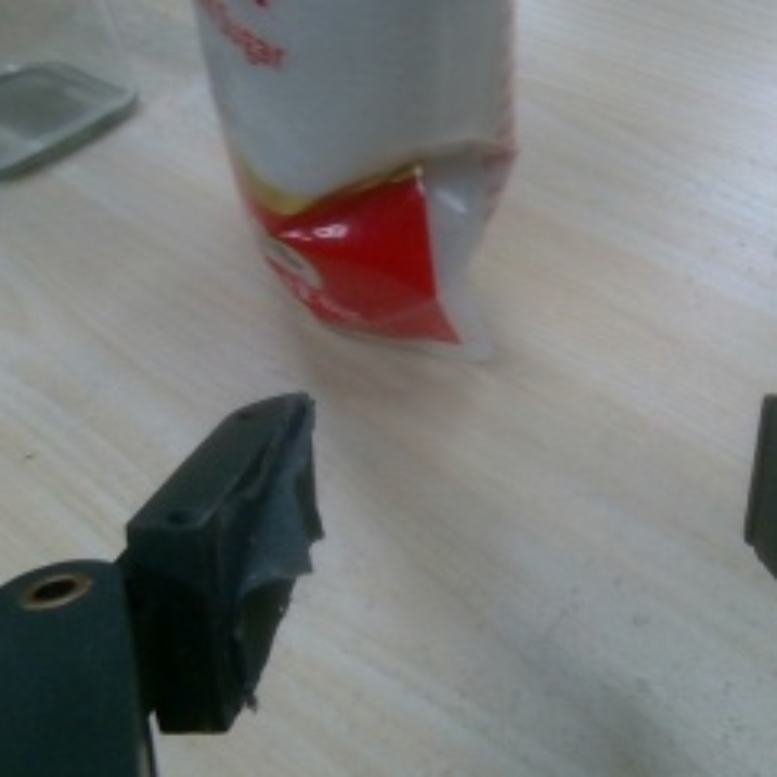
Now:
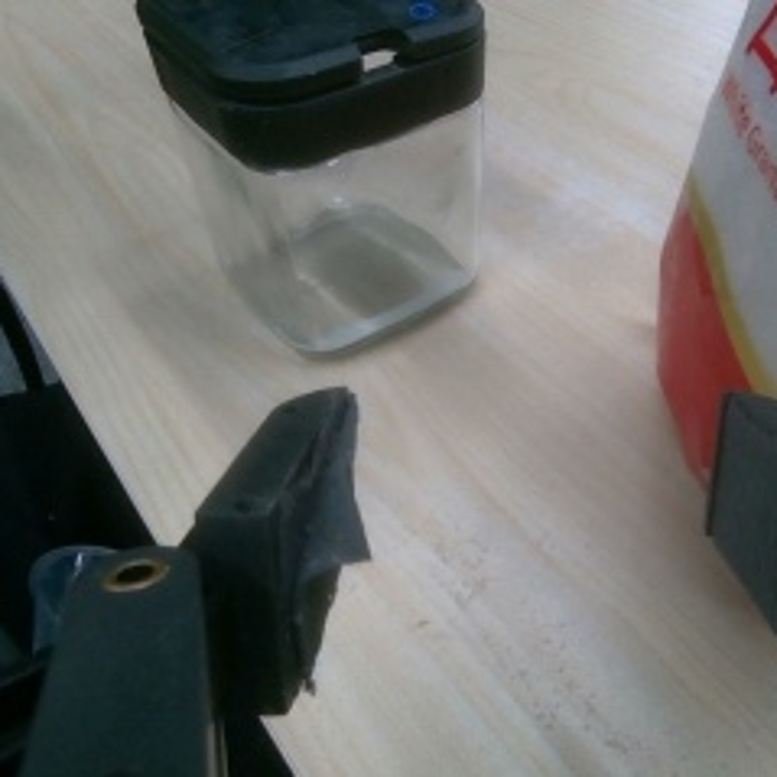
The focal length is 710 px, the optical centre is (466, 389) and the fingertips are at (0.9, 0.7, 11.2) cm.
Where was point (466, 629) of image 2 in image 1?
[72, 451]
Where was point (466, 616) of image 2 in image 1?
[73, 442]
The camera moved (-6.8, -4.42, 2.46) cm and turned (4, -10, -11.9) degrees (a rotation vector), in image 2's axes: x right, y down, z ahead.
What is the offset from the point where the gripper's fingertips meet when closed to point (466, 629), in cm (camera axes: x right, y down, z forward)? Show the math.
Match in image 1: (72, 451)
Lens distortion: small
Corrected for the turn = (72, 451) rotated by (-4, 10, 11.9) degrees = (210, 430)
Parallax in x = 210 - 466 = -256 px
Pixels from centre = 210 - 466 = -256 px
Depth = (focal length × move right - pixels from centre × move ahead) / parallax = (710 × (-6.8) - (-256) × 2.46) / (-256) = (-4828 - (-629.76)) / (-256) = -4198.24 / (-256) = 16.4 cm
Right of the camera = (x - centre x) × depth / focal length = (466 - 466) × 16.4 / 710 = 0.0 cm
Down from the camera = (y - centre y) × depth / focal length = (629 - 389) × 16.4 / 710 = 5.5 cm
From the fingertips = (right, down, depth) - fingertips = (0.0, 5.5, 16.4) - (0.9, 0.7, 11.2) = (-0.9, 4.8, 5.2) cm
Between the fingers? no
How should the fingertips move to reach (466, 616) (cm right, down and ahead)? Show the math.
Match in image 1: (73, 442)
Lens distortion: small
Corrected for the turn = (73, 442) rotated by (-4, 10, 11.9) degrees = (213, 422)
Parallax in x = 213 - 466 = -253 px
Pixels from centre = 213 - 466 = -253 px
Depth = (focal length × move right - pixels from centre × move ahead) / parallax = (710 × (-6.8) - (-253) × 2.46) / (-253) = (-4828 - (-622.38)) / (-253) = -4205.62 / (-253) = 16.6 cm
Right of the camera = (x - centre x) × depth / focal length = (466 - 466) × 16.6 / 710 = 0.0 cm
Down from the camera = (y - centre y) × depth / focal length = (616 - 389) × 16.6 / 710 = 5.3 cm
From the fingertips = (right, down, depth) - fingertips = (0.0, 5.3, 16.6) - (0.9, 0.7, 11.2) = (-0.9, 4.6, 5.4) cm
Between the fingers? no
